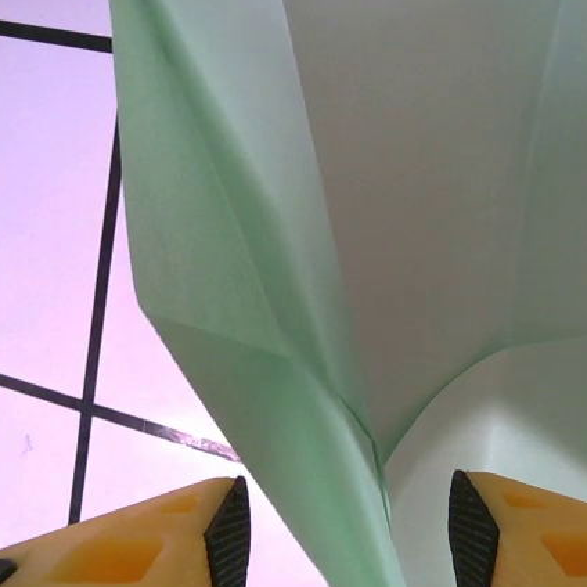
Q1. Determine the left-right offset of the plane at x=449, y=172 from the fingertips. Measure in centimeters.
A1. My estimate is 2.3 centimetres right.

Q2. Up or down, and how much, to bring the fingers in line with the plane at x=449, y=172 in the wrist camera picture, in centimeters?
A2. Around 4.3 centimetres up, I think.

Q3. How far does the plane at x=449, y=172 lie from the point of view of this shot, in centimeters?
A3. Its depth is about 12.6 centimetres.

